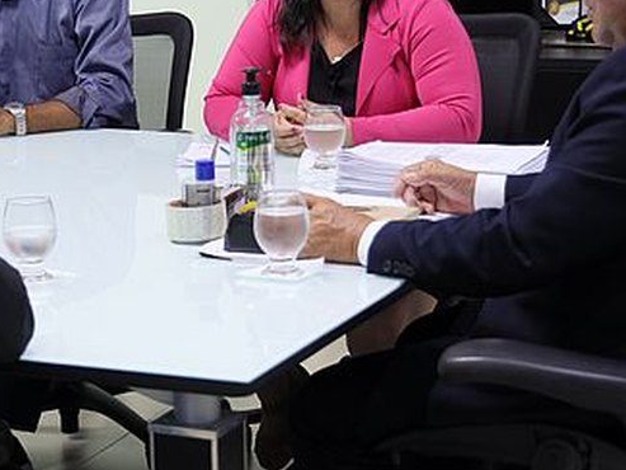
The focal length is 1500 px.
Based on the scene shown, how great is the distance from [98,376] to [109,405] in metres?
1.53

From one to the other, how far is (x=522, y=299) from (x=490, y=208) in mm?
172

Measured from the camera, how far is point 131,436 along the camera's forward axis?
342 centimetres

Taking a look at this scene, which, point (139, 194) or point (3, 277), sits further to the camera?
point (139, 194)

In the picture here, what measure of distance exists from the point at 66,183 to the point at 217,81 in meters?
0.61

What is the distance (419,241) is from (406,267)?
0.04 metres

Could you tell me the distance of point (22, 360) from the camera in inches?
67.8

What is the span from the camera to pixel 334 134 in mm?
2635

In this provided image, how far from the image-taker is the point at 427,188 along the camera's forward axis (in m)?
2.36

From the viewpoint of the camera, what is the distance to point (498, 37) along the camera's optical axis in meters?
3.29

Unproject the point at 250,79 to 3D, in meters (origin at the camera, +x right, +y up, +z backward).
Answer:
(-0.11, 0.28, -2.68)

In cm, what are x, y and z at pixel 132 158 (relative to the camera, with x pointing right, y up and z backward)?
(-35, 15, -293)

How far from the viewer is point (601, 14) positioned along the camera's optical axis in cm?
206

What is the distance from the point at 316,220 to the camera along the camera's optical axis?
2.14 meters

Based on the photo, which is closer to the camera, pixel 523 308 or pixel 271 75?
pixel 523 308

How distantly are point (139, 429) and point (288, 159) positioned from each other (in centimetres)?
71

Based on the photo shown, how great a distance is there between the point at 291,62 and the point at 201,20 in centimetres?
265

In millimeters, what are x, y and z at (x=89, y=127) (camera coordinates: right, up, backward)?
(-502, 241, -3334)

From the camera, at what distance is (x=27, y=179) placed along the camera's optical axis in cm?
272

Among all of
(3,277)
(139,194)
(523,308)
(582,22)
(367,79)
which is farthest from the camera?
(582,22)

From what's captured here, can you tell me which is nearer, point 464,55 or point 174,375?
point 174,375

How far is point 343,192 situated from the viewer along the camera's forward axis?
2478 millimetres

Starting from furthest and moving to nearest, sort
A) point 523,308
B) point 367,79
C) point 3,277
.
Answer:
point 367,79 > point 523,308 > point 3,277
